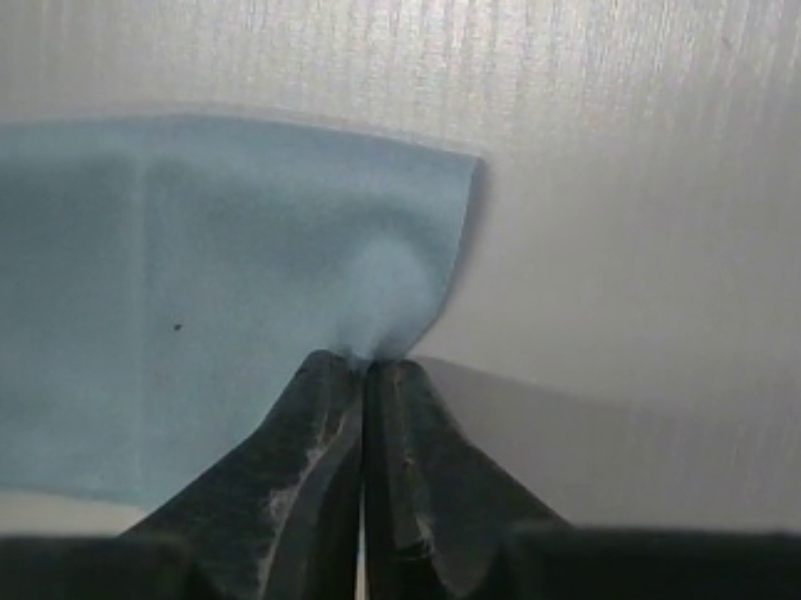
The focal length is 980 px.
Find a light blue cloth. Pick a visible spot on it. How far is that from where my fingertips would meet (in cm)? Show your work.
Where the fingertips would meet: at (364, 384), depth: about 14.9 cm
Light blue cloth: at (48, 306), depth: about 16.6 cm
Ahead = object depth - fingertip depth = 16.6 - 14.9 = 1.7 cm
Right of the fingertips: about -5.4 cm
Down from the fingertips: about -1.1 cm
Total distance = sqrt(ahead^2 + right^2 + down^2) = sqrt(1.7^2 + (-5.4)^2 + (-1.1)^2) = 5.8 cm
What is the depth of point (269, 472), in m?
0.10
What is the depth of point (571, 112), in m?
0.14
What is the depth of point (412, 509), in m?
0.09
